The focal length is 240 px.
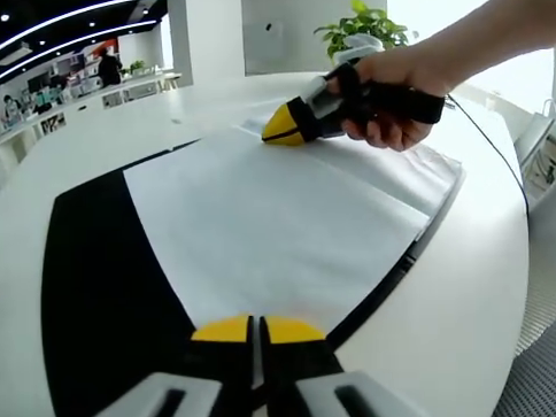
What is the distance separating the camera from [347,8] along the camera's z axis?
1924 millimetres

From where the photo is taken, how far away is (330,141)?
0.968 feet

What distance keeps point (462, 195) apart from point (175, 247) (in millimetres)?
301

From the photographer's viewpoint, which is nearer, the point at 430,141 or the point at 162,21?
the point at 430,141

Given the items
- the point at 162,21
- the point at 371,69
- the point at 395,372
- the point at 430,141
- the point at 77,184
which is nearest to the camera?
the point at 395,372

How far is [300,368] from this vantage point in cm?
6.6

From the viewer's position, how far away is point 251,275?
0.14 meters

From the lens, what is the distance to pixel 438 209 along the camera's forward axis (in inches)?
7.67

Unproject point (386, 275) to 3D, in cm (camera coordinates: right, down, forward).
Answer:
(7.3, 4.4, 14.6)

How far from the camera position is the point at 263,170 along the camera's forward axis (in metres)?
0.24

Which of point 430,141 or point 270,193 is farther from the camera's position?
point 430,141

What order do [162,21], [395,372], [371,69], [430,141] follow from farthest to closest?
[162,21] → [430,141] → [371,69] → [395,372]

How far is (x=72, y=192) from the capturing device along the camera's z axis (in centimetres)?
23.1

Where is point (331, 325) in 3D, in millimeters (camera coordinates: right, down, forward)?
(30, 63, 117)

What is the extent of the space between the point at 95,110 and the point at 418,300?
2.42 meters

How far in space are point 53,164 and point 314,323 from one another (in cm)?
52.8

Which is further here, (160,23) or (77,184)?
(160,23)

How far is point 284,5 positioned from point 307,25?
553mm

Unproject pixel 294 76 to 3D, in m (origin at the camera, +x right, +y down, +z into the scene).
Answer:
(0.092, -0.642, 1.055)

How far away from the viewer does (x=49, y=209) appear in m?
0.20

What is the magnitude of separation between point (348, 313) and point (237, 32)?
10.462ft

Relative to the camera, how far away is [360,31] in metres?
0.68

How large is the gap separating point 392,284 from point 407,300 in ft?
0.05
